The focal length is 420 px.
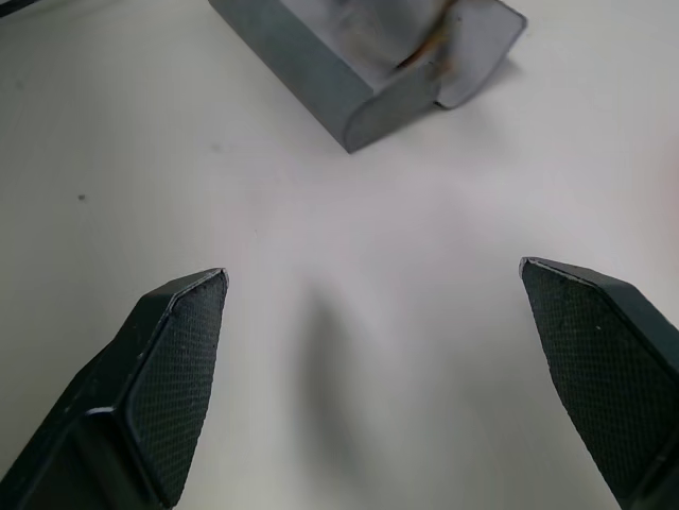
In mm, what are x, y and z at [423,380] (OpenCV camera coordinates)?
(30, 43, 143)

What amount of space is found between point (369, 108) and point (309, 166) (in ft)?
0.12

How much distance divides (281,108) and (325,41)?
4.0 cm

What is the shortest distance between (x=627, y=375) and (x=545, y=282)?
0.091ft

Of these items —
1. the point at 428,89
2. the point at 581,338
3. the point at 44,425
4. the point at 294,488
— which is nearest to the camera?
the point at 44,425

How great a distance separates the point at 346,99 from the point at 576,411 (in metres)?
0.15

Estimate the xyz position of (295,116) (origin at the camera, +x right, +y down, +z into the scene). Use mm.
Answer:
(-20, -70, 213)

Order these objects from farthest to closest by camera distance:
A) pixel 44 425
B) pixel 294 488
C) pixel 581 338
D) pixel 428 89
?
pixel 428 89 → pixel 294 488 → pixel 581 338 → pixel 44 425

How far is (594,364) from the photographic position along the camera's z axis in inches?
2.86

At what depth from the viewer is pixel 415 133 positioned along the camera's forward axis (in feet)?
0.68

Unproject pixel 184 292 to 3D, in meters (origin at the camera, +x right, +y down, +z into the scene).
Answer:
(-0.027, 0.007, 0.076)

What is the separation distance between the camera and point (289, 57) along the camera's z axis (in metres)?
0.20

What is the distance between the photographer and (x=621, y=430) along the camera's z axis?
0.07 meters

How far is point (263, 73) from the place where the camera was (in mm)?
231

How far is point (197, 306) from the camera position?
8.1 cm

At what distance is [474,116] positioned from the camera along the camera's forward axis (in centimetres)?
21.5

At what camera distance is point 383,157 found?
0.20m

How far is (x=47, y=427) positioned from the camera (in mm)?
53

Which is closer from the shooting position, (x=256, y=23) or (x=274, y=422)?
(x=274, y=422)

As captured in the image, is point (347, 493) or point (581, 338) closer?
point (581, 338)

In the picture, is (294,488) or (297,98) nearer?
(294,488)

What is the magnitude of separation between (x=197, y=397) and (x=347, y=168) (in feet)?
0.45

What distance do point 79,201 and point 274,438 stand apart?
0.13 metres
